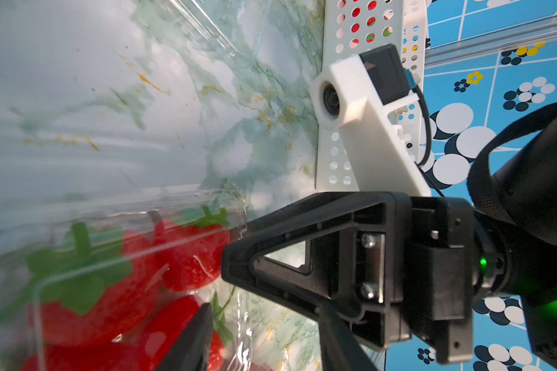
Check whether the white perforated basket at pixel (378, 20) lies right of the TCP. (Y/N)

Y

What is the projected distance from the fingertips to the white perforated basket at pixel (378, 20) along the approach direction? In cm, please.

About 20.1 centimetres

